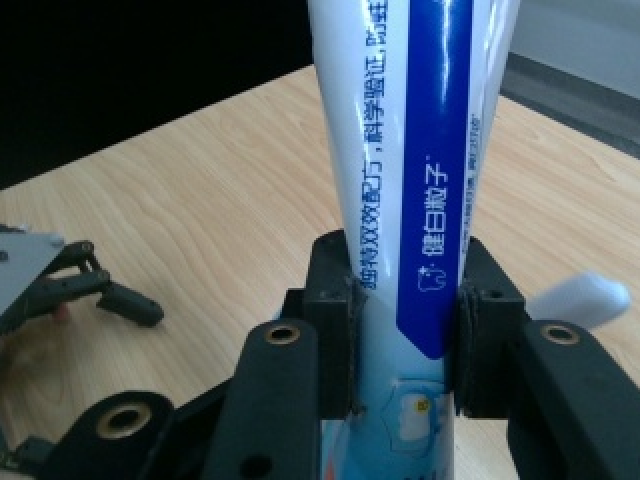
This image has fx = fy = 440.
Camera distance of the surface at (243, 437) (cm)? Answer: 5.0 cm.
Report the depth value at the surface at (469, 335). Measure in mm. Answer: 72 mm.
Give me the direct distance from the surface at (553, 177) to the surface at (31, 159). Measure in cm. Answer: 70.5 cm.
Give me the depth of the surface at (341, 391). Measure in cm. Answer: 7.6 cm.
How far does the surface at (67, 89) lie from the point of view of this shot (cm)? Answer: 65.4 cm.
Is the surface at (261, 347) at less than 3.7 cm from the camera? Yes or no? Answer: No.
